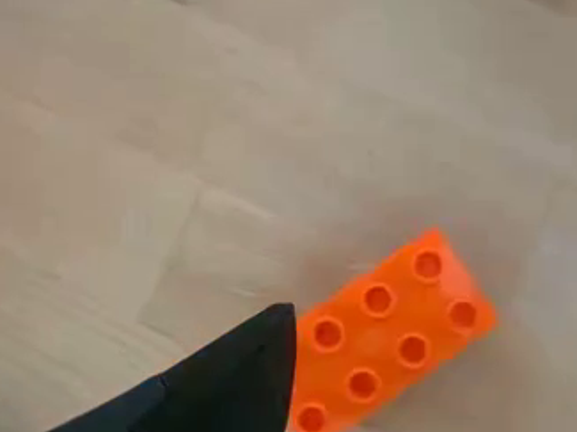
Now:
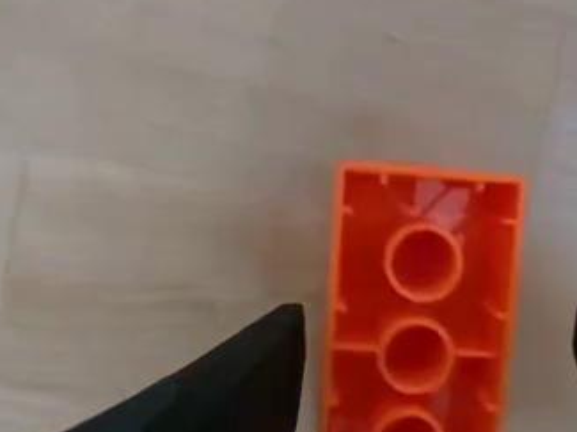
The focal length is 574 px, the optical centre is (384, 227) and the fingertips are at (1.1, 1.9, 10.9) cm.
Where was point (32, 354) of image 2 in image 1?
[169, 311]
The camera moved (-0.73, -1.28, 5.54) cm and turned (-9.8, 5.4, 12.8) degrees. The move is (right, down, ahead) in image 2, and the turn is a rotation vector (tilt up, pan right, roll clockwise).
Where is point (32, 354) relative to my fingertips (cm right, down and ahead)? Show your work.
Match in image 1: (169, 311)
Lens distortion: small
Corrected for the turn = (169, 311) rotated by (9.8, -5.4, -12.8) degrees = (124, 267)
Parallax in x = 124 - 32 = 92 px
Pixels from centre = 124 - 384 = -260 px
Depth = (focal length * move right - pixels from centre * move ahead) / parallax = (574 * (-0.73) - (-260) * 5.54) / 92 = (-419.02 - (-1440.4)) / 92 = 1021.38 / 92 = 11.1 cm
Right of the camera = (x - centre x) * depth / focal length = (32 - 384) * 11.1 / 574 = -6.8 cm
Down from the camera = (y - centre y) * depth / focal length = (354 - 227) * 11.1 / 574 = 2.5 cm
From the fingertips = (right, down, depth) - fingertips = (-6.8, 2.5, 11.1) - (1.1, 1.9, 10.9) = (-7.9, 0.6, 0.2) cm
Would closing now pinch that exact spot? no
